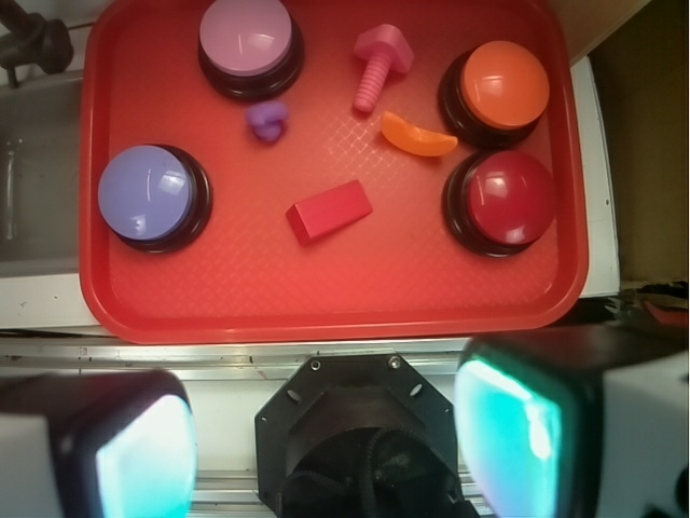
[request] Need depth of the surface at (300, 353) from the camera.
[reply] 11.1 inches
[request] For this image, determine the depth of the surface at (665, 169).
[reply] 11.0 inches
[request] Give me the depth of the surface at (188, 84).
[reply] 11.7 inches
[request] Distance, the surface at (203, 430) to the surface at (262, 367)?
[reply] 2.8 inches
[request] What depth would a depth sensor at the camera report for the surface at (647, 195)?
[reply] 11.7 inches
